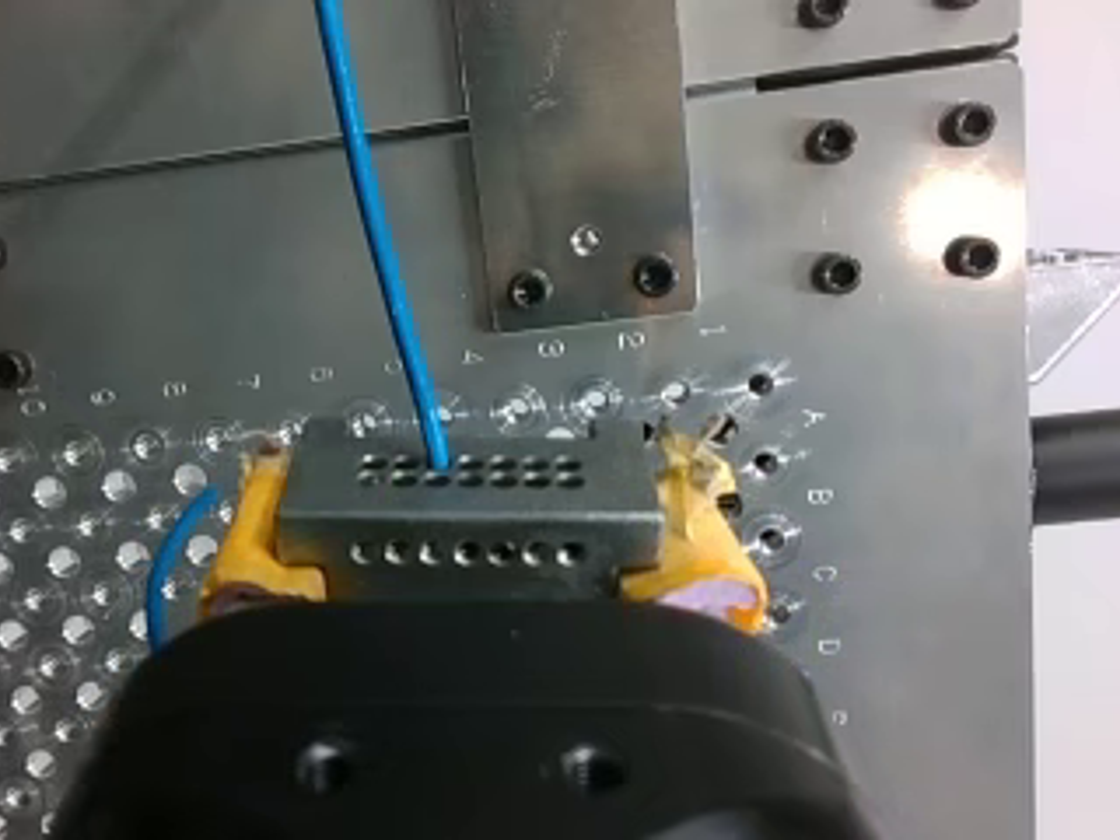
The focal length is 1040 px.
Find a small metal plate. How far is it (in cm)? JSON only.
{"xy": [575, 96], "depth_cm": 24.6}
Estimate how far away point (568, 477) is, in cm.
12.3
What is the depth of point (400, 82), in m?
0.255
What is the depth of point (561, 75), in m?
0.246
